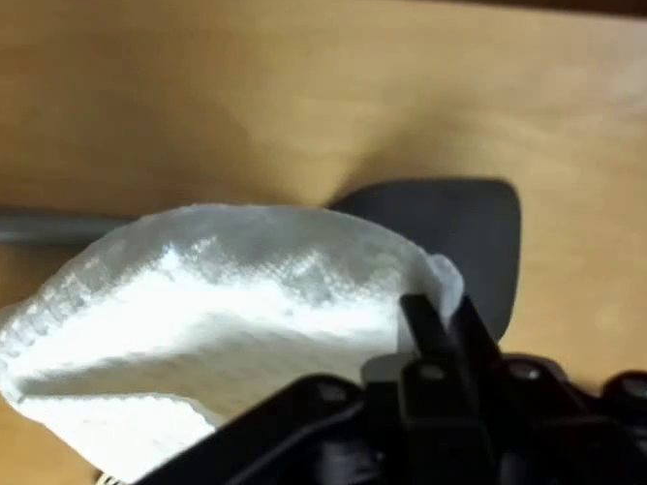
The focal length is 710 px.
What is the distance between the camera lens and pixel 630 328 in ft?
1.45

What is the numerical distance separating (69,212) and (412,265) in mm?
271

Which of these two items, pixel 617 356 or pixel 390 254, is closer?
pixel 390 254

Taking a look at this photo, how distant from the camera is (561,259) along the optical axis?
0.44 metres

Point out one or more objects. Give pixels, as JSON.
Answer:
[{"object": "towel", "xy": [210, 321]}]

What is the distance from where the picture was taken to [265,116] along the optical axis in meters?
0.41

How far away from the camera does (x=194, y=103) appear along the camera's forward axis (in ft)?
1.34

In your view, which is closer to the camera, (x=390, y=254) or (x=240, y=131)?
(x=390, y=254)

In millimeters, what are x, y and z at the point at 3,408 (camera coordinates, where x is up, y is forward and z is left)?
(-97, 412, 188)

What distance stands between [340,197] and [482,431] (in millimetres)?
323

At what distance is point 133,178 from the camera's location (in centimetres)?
40.8

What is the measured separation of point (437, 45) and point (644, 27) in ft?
0.41

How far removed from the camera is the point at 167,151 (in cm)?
40.9

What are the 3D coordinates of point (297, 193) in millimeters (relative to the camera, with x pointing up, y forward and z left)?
(29, 418, 15)

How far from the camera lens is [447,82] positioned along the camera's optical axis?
421 mm

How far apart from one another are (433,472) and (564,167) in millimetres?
370

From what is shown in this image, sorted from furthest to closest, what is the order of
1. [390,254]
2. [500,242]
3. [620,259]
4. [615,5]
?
1. [615,5]
2. [620,259]
3. [500,242]
4. [390,254]

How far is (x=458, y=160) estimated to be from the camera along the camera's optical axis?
1.394 ft
